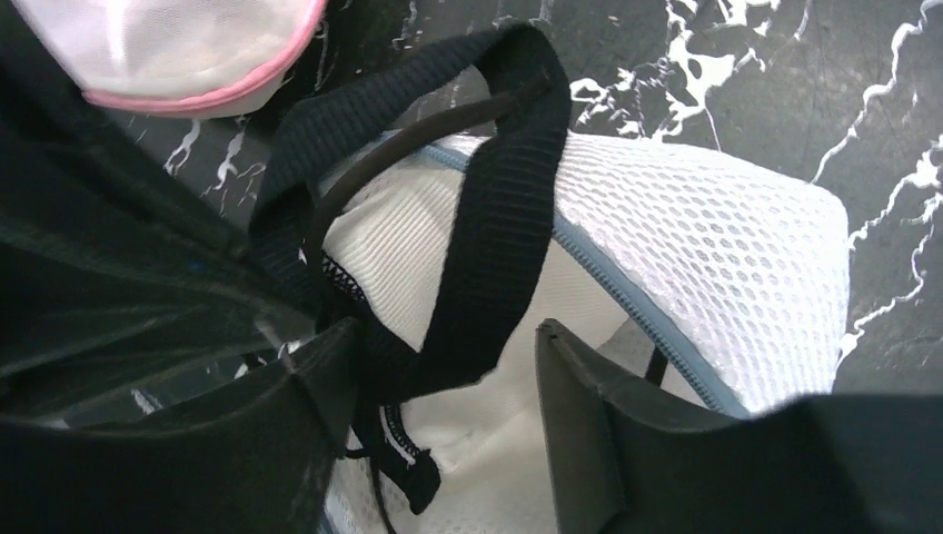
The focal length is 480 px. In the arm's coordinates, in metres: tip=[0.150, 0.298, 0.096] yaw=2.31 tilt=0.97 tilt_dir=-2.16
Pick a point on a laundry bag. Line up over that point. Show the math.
Laundry bag: at (175, 58)
Going straight down, the gripper lands at: (447, 329)
Gap right in the image ≈ -0.115 m
Gap up in the image ≈ 0.105 m
Image right, in the arm's axes = (cos(yaw), sin(yaw)) = (cos(2.31), sin(2.31)) = (-0.674, 0.739)
Image up, in the arm's axes = (-sin(yaw), cos(yaw)) = (-0.739, -0.674)
Move = gap right × image right + gap up × image up = -0.115 × (-0.674, 0.739) + 0.105 × (-0.739, -0.674) = (0.000, -0.156) m
New position = tip + move = (0.150, 0.298) + (0.000, -0.156) = (0.150, 0.142) m
Length of the move = √(0.000² + (-0.156)²) = 0.156 m
Lined up to begin with (within 0.02 m)? 0.156 ≥ 0.02, so no
